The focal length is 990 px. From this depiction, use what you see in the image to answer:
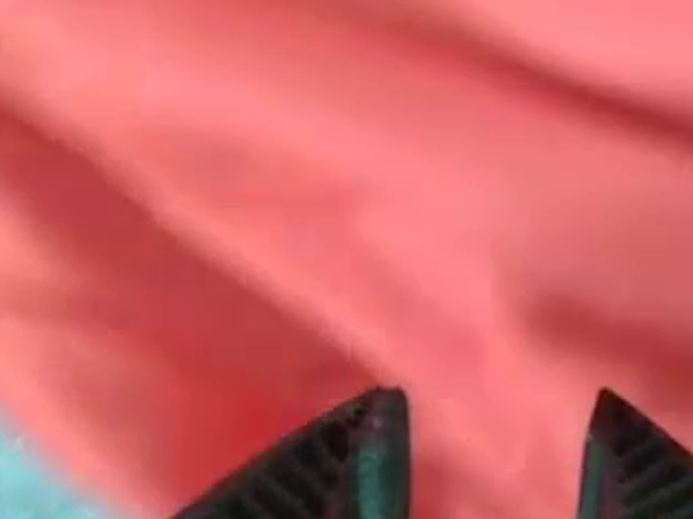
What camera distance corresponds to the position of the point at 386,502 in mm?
124

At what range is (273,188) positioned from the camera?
0.151 meters

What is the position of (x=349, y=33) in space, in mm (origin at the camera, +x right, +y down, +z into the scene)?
(1, -34, 147)

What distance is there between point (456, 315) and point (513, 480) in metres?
0.033

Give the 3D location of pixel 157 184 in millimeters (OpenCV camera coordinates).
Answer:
(-29, -12, 157)

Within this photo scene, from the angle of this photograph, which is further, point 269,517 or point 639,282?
point 639,282

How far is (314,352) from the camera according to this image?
0.165 meters

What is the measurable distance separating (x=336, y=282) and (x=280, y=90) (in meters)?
0.031

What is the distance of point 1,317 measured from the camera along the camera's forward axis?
17.6cm

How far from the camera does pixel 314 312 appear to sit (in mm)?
159

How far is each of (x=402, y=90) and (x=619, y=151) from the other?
3.4cm

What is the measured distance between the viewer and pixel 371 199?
0.153m

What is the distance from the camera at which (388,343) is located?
0.160 metres

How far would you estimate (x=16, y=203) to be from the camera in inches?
6.57

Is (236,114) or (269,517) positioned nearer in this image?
(269,517)

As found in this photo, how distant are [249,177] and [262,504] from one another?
2.25 inches
